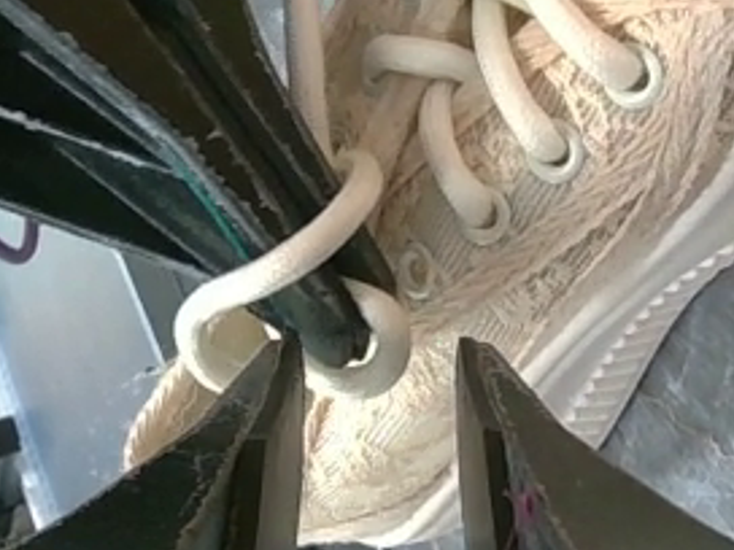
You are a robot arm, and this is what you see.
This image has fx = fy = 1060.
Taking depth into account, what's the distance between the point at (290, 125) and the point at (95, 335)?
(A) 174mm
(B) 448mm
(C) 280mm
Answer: B
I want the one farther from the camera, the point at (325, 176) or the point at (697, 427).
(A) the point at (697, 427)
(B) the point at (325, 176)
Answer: A
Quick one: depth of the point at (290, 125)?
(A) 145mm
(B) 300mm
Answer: A
